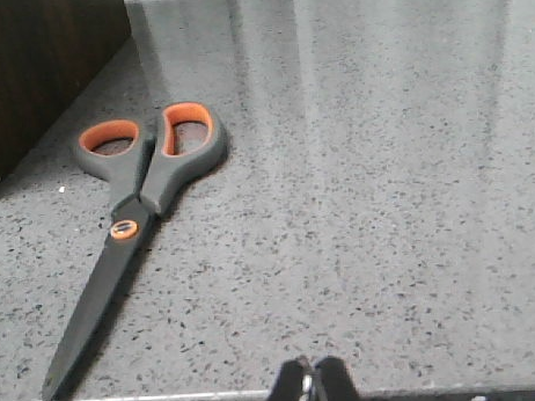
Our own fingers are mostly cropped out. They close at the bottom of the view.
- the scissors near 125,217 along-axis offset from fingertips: 0.130 meters.
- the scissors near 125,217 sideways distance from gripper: 0.078 meters left.
